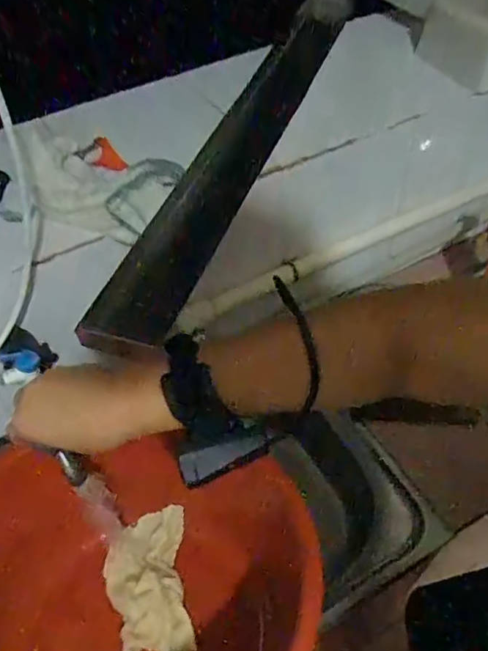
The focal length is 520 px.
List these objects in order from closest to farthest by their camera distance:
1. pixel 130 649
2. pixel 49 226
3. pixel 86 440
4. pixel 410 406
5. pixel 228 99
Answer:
pixel 86 440 < pixel 130 649 < pixel 49 226 < pixel 410 406 < pixel 228 99

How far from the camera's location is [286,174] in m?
0.648

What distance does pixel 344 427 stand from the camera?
650 mm

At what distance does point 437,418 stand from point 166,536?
0.371m

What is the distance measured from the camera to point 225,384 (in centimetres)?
66.8

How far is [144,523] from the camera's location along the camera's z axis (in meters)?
0.615

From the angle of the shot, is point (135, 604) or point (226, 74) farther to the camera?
point (226, 74)

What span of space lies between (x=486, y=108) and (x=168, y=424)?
669 mm

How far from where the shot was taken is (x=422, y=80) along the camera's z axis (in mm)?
722

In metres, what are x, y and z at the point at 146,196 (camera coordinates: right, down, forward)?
(-0.100, -0.130, 0.585)

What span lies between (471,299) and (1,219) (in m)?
0.601

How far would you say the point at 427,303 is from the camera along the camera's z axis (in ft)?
2.398

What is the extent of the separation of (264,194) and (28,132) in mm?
269

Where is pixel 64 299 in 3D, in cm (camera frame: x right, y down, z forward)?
(-19.3, -2.4, 59.4)

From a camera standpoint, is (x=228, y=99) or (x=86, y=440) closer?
(x=86, y=440)

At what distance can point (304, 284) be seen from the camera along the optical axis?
735mm

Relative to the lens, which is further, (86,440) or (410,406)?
(410,406)

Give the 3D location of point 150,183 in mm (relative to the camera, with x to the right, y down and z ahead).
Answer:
(-96, -144, 587)

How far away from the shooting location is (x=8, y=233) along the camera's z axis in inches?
22.61

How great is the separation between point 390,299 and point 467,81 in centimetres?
29.0

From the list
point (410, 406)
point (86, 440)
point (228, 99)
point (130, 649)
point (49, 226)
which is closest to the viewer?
point (86, 440)

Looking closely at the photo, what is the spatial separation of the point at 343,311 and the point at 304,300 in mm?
59

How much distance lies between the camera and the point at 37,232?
0.585 m
